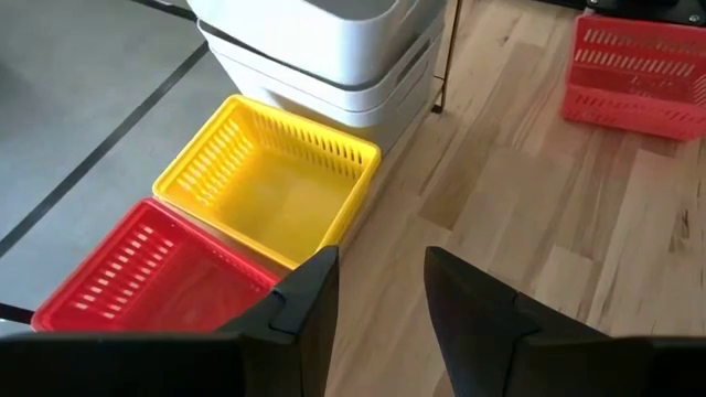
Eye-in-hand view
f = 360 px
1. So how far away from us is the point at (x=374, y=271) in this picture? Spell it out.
three hundred forty-three millimetres
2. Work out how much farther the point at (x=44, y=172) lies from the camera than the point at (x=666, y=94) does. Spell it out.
eight hundred seventy-eight millimetres
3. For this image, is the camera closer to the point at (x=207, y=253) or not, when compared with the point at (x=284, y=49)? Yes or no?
no
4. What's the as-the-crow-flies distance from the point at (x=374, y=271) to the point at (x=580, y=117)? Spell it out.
two hundred eighty-two millimetres
